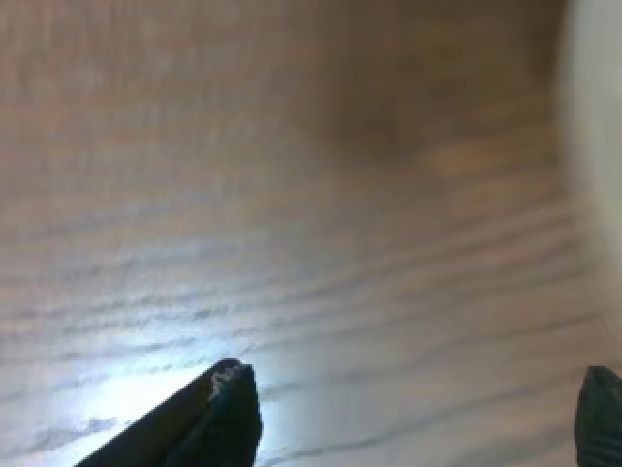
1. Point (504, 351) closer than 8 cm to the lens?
Nope
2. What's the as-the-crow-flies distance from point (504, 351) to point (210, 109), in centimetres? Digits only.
9.1
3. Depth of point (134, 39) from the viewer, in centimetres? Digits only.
14.3
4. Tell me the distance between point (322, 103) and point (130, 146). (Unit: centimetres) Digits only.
4.4
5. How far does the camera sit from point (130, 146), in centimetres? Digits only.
14.8
